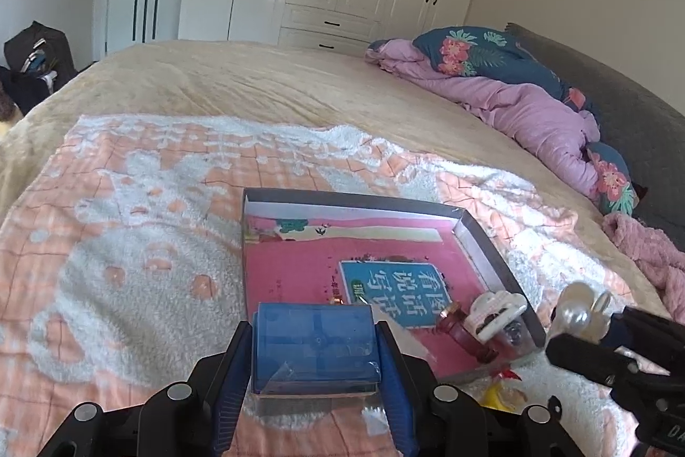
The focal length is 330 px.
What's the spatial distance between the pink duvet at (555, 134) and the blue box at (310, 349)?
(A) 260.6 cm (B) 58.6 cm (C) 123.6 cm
C
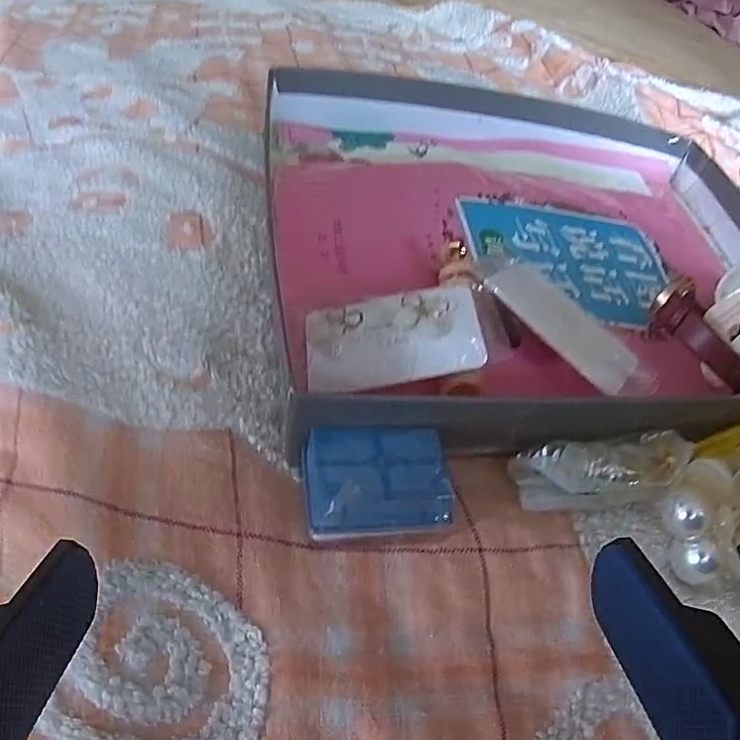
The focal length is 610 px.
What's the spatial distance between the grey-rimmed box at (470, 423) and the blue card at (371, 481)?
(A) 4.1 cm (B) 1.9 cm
A
